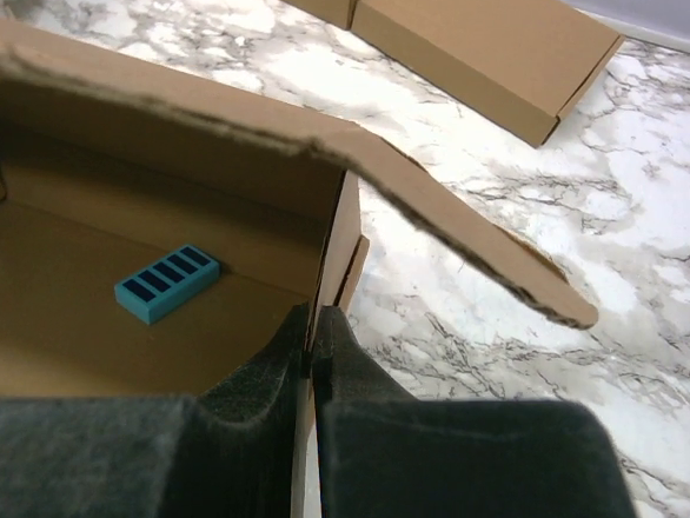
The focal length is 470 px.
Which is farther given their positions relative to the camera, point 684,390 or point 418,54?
point 418,54

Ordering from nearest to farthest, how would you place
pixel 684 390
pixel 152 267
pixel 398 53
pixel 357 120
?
pixel 152 267 < pixel 684 390 < pixel 357 120 < pixel 398 53

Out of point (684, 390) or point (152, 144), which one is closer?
point (152, 144)

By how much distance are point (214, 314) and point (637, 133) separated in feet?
1.249

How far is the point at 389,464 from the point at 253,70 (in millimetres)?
411

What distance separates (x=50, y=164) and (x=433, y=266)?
256mm

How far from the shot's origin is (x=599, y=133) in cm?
39.6

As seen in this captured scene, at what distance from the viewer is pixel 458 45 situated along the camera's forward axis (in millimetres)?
382

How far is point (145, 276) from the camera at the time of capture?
0.266 m

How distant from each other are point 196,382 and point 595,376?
0.251 metres

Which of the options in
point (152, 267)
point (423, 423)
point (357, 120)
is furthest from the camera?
point (357, 120)

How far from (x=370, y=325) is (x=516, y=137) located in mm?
208

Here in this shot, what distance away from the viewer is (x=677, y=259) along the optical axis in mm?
349

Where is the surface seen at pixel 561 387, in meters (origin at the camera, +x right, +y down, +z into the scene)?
(0.139, 0.083, 0.300)

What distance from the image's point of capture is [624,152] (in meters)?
0.390

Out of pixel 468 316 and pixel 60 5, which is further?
pixel 60 5

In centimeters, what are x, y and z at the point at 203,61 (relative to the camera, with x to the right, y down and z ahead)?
(-12.2, -16.9, 39.3)

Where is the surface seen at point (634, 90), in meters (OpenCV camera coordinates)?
(0.264, -0.154, 0.423)

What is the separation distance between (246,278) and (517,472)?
269 mm

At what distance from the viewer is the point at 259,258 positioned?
283mm

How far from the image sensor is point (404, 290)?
1.048ft

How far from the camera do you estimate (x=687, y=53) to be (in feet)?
1.485

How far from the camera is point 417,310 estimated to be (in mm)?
314
